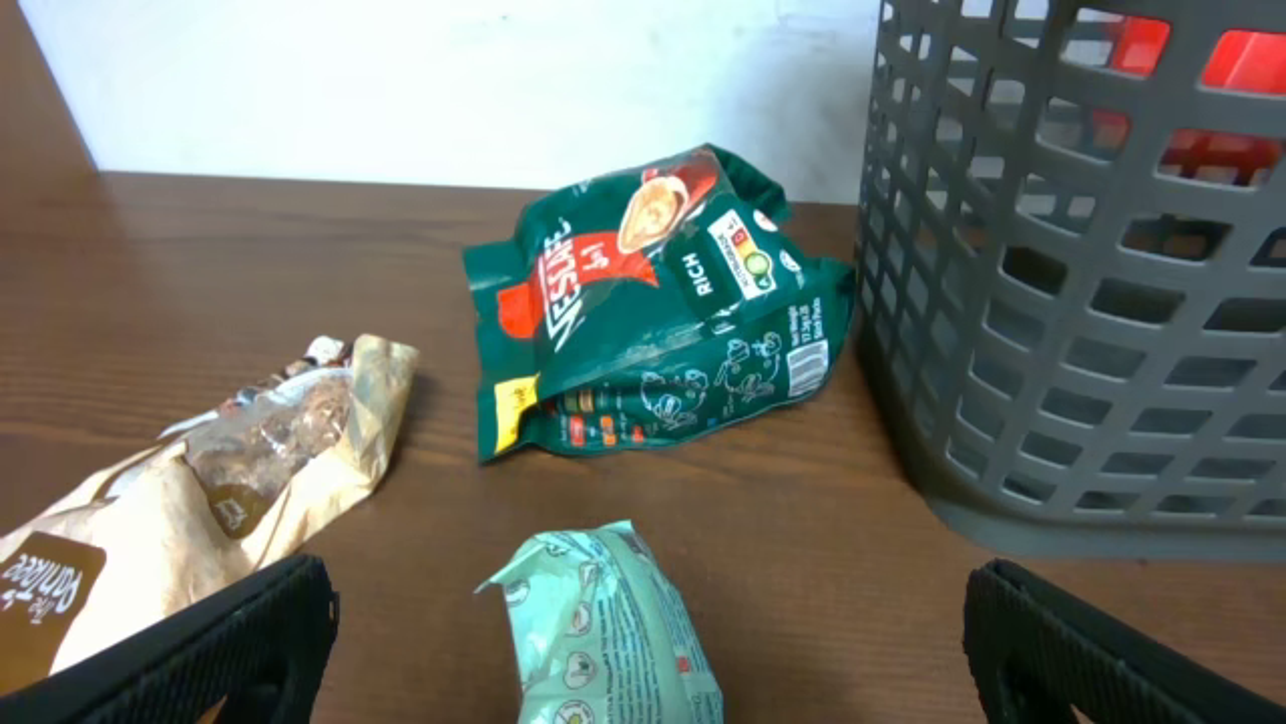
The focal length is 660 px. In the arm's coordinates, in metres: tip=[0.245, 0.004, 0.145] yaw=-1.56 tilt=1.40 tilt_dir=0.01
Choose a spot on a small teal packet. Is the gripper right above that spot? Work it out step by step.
Small teal packet: pixel (613, 666)
Where the gripper would land: below the image
Gap right in the image ≈ -0.005 m
Gap up in the image ≈ 0.050 m
Image right, in the arm's axes = (cos(yaw), sin(yaw)) = (cos(-1.56), sin(-1.56)) = (0.011, -1.000)
Image up, in the arm's axes = (-sin(yaw), cos(yaw)) = (1.000, 0.011)
Move = gap right × image right + gap up × image up = -0.005 × (0.011, -1.000) + 0.050 × (1.000, 0.011) = (0.050, 0.006) m
New position = tip + move = (0.245, 0.004) + (0.050, 0.006) = (0.295, 0.010) m
Distance to move = √(0.050² + 0.006²) = 0.050 m
Lined up (within 0.02 m)? 0.050 ≥ 0.02, so no
